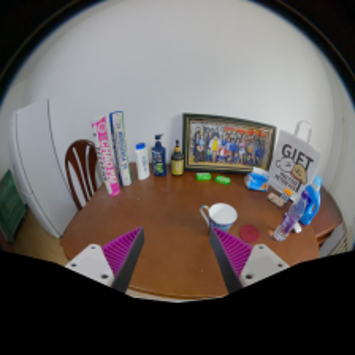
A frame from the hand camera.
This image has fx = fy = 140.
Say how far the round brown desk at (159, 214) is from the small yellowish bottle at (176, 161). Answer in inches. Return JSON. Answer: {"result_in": 12.6}
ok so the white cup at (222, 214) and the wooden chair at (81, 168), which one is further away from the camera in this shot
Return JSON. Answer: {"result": "wooden chair"}
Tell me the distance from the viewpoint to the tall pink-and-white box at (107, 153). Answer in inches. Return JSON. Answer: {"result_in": 21.1}
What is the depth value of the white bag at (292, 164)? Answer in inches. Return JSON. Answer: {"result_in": 21.9}
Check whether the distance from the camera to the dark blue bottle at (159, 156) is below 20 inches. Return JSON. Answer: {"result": false}
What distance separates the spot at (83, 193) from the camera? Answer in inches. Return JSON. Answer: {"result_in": 39.3}
